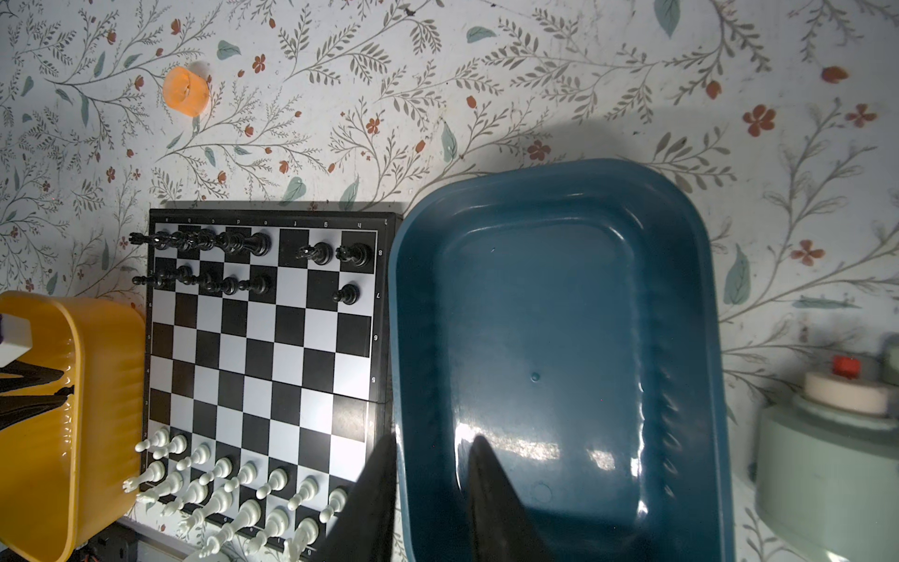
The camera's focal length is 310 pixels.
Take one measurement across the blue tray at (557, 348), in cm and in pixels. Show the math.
True size ≈ 16.4 cm
Edge pixels: (393, 377), (720, 357)
Apparent size = √((720 - 393)² + (377 - 357)²) = 328 px
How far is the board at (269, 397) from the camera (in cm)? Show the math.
True size ≈ 25.5 cm
Edge pixels: (266, 515), (274, 211)
Apparent size = √((274 - 266)² + (515 - 211)²) = 304 px
Depth = focal length · true size / apparent size = 310 · 25.5 / 304 = 26.0 cm
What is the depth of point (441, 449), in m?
0.236
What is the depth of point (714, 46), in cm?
19.8
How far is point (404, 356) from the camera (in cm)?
19.8
